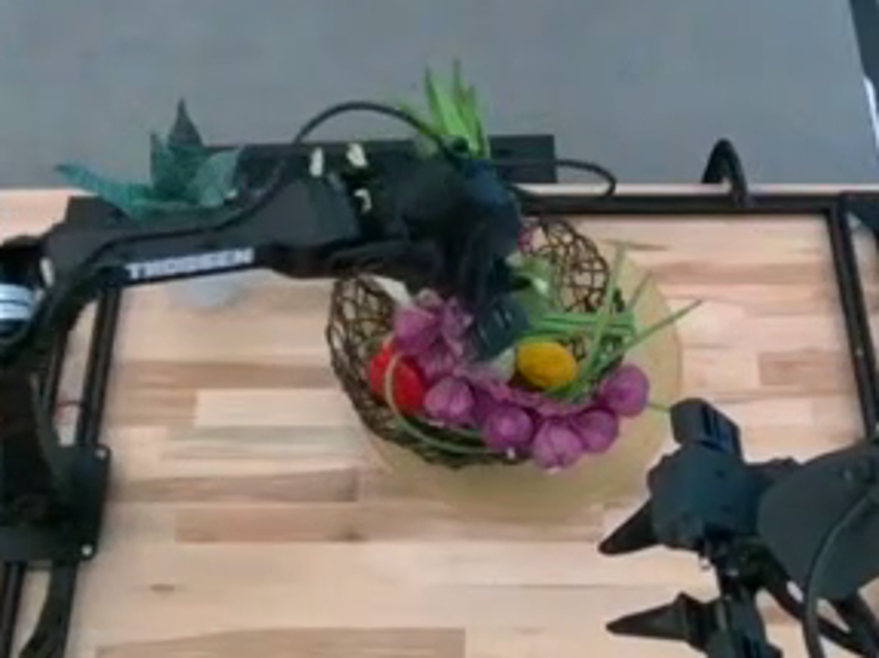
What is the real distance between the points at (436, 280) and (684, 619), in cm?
40.6
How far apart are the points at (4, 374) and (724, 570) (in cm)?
52.7
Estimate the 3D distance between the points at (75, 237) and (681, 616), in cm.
47.6
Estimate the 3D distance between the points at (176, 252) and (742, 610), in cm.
45.0
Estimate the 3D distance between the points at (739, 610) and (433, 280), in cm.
41.1
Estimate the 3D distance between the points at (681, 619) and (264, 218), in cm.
41.5
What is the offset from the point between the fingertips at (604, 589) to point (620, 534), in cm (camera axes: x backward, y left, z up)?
-0.2, -1.0, 3.4
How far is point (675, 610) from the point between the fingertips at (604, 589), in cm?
6.7
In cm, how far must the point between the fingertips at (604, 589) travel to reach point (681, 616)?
7.8
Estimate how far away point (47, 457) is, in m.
0.899
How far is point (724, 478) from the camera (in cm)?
50.4
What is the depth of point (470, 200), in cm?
75.5
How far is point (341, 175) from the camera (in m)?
0.773
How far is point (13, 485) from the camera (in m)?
0.890
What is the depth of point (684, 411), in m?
0.585
